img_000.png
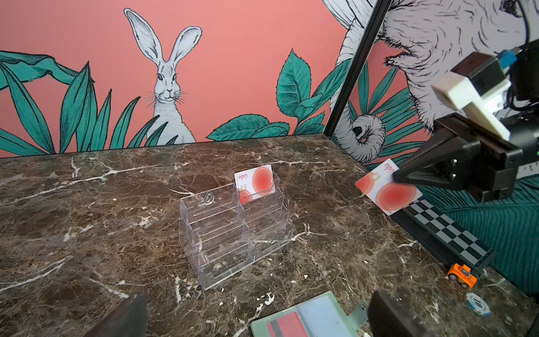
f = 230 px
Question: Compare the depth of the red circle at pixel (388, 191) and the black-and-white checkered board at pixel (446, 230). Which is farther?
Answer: The black-and-white checkered board.

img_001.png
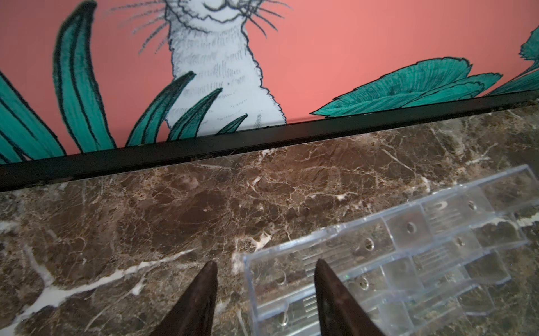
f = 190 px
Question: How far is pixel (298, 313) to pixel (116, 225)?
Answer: 16.9 cm.

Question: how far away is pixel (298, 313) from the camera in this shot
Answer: 15.8 cm.

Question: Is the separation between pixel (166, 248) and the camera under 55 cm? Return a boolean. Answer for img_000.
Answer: True

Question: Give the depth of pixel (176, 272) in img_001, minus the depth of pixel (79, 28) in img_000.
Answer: -27.1 cm.

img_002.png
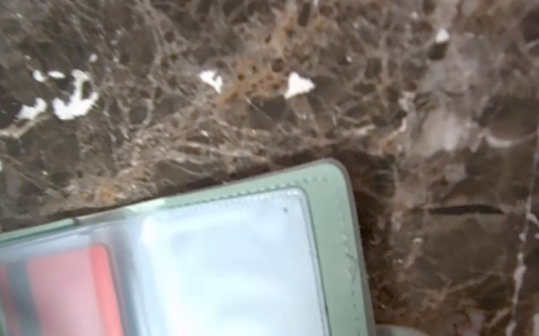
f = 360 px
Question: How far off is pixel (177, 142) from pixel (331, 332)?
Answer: 7.4 cm.

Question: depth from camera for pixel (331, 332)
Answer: 8.8 cm.

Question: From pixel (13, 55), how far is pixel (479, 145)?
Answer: 16.6 cm.

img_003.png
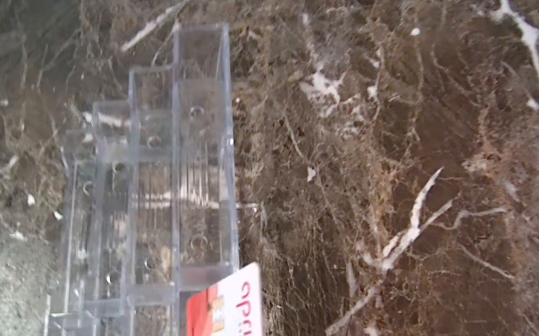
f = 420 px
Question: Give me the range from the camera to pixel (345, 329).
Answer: 22.7 cm.

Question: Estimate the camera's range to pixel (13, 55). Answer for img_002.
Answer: 16.0 cm.

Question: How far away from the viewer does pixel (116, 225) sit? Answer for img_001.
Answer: 16.2 cm.

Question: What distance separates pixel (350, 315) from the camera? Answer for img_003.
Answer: 23.1 cm.

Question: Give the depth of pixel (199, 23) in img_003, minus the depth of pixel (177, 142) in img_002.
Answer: 20.1 cm.

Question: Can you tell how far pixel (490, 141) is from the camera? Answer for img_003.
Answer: 29.0 cm.

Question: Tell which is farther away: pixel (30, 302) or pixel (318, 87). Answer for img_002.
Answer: Pixel (30, 302).

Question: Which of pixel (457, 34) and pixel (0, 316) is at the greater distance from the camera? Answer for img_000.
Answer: Pixel (457, 34).

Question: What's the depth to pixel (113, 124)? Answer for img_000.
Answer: 54.6 cm.

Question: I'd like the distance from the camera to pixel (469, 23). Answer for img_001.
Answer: 18.8 cm.

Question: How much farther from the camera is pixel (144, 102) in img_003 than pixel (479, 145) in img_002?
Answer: 20.9 cm.

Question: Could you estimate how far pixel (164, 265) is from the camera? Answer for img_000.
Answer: 36.0 cm.

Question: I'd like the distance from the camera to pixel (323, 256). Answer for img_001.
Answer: 17.8 cm.

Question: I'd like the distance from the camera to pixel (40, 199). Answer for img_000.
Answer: 38.5 cm.

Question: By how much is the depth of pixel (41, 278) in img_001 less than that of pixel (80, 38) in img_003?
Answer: 17.2 cm.

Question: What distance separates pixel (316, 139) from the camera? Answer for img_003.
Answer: 28.5 cm.

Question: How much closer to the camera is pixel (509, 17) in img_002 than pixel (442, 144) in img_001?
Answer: 17.5 cm.

